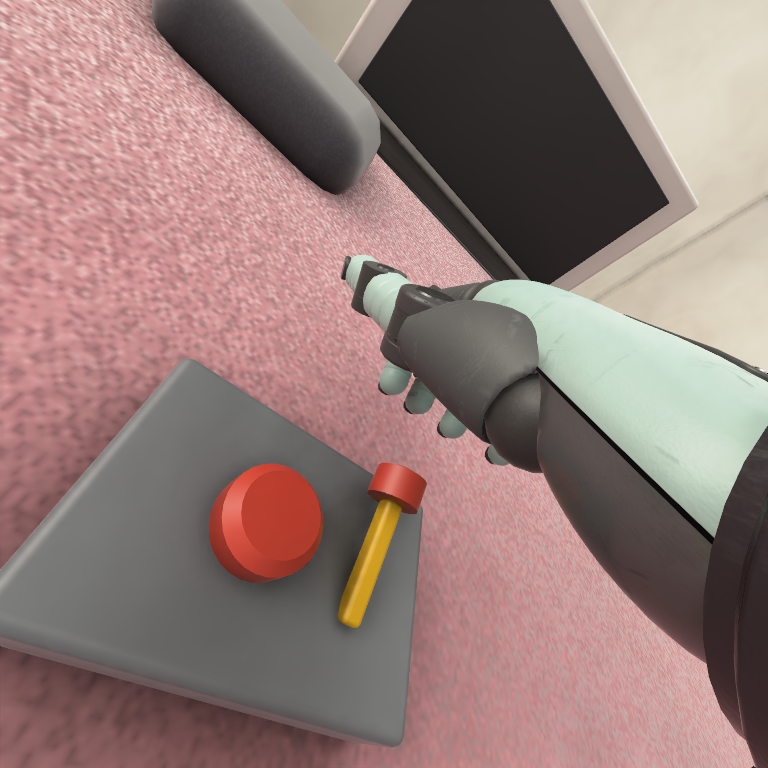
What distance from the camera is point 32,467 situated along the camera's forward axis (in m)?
0.118

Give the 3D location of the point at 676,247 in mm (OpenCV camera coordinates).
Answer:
(2148, -1003, 2755)

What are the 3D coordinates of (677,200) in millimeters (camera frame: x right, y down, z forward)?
(457, -286, 584)

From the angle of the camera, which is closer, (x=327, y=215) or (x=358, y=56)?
(x=327, y=215)

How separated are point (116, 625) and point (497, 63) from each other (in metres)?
0.680

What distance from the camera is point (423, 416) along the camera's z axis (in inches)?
11.04

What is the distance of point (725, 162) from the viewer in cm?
237.7

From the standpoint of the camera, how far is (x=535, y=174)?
0.588m

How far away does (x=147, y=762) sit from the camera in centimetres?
10.5

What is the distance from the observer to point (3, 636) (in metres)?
0.081

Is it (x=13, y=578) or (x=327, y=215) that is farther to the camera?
(x=327, y=215)

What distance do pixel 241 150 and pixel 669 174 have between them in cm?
61.9

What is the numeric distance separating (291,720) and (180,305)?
17.2cm

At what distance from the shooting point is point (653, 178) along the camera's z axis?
568 millimetres

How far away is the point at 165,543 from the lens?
10.7cm

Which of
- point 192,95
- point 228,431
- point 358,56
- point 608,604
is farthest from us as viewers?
point 358,56

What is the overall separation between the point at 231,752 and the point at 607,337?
0.160 m

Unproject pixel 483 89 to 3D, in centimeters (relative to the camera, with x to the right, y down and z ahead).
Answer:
(14.0, -41.4, 52.8)

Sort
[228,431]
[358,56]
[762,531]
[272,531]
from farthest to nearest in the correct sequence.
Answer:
[358,56]
[228,431]
[272,531]
[762,531]

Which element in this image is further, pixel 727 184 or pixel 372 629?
pixel 727 184

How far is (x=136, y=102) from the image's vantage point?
23.2cm

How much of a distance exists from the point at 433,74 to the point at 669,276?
9.605 feet

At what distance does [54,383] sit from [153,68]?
257mm
